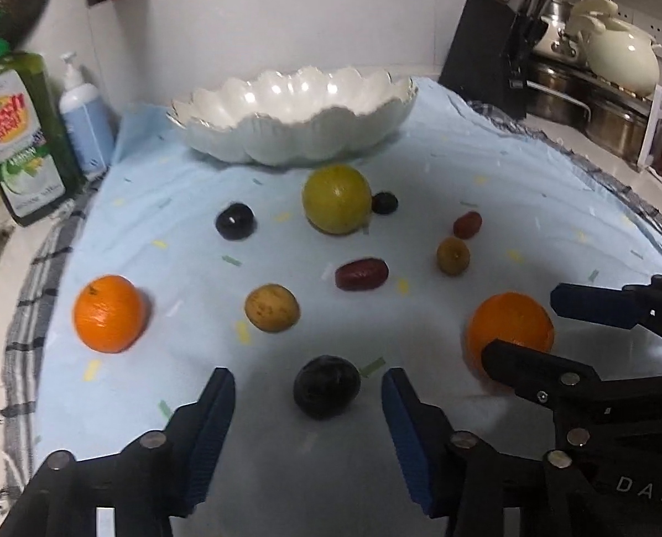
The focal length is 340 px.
Pixel (559,118) or pixel (485,352): which one is farther away from the camera? -> pixel (559,118)
Which sits in front relative to the camera, pixel (111,140) or pixel (438,445)? -> pixel (438,445)
Say the depth of pixel (245,195). (in m) Leave out the unit. -> 0.285
Pixel (525,146) — depth? (in m) Leave out the unit. -> 0.368
How far is pixel (470,59) to pixel (438,445)? (in m) Leave out the unit. -> 0.612
